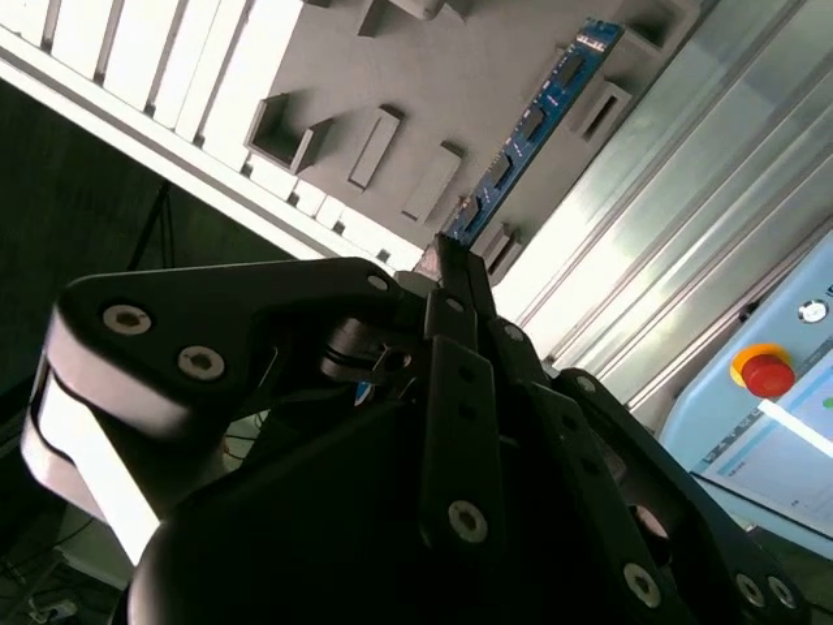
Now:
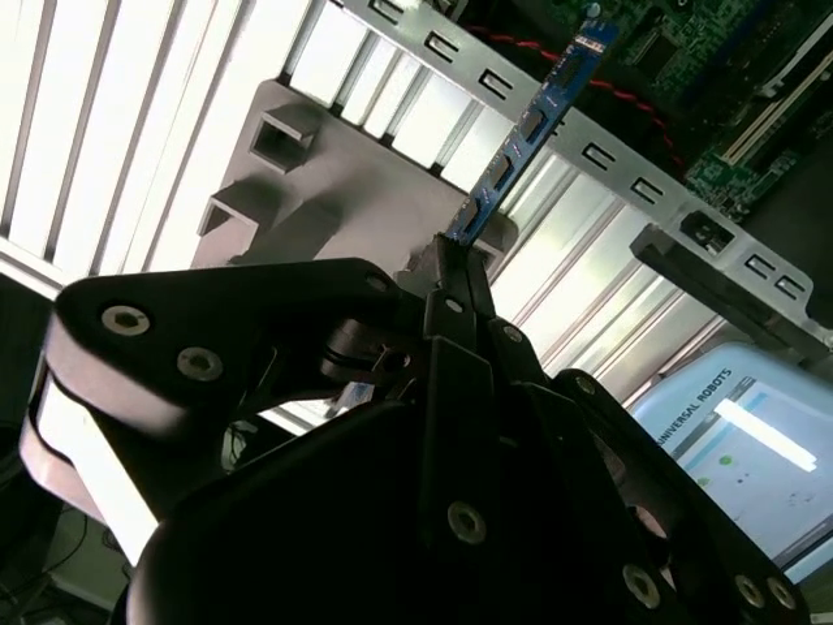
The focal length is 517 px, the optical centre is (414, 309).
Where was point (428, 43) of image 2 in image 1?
out of view
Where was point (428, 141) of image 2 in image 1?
out of view
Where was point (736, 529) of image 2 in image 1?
on the gripper
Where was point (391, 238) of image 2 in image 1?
[531, 22]
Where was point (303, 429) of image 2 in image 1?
hidden
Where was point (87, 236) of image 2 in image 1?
[146, 43]
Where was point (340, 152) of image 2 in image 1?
out of view
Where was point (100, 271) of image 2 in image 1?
[159, 92]
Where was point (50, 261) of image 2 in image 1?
[97, 81]
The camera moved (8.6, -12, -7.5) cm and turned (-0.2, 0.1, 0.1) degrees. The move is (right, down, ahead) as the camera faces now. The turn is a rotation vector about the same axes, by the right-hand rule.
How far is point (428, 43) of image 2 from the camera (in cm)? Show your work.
Same point in image 1: out of view, so can't triangulate
Depth by eye ≈ 17.2 cm
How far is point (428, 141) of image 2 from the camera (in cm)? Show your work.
Same point in image 1: out of view, so can't triangulate
Depth by eye ≈ 34.9 cm
